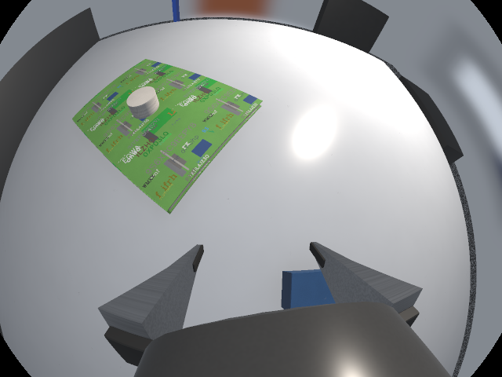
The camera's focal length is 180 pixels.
Question: Determine the displacement, expressed in the gripper frame, that brings the fingertips to the block. Report lengths in cm. A rough figure will do.
Answer: right 4, down 3 and back 1

Question: Would you say the end effector should go up or down, in its camera view, to point directly at the book?
Answer: up

Question: What is the current distance between the fingertips and the cylinder? Report lengths in cm. A rough figure will do.
Answer: 19

